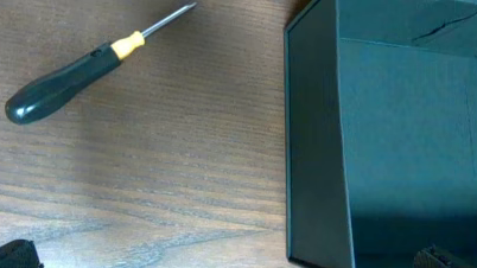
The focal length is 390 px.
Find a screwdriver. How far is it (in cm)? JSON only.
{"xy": [51, 90], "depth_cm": 24.3}
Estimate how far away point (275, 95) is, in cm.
30.2
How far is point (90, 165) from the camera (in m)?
0.258
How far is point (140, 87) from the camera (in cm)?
27.6
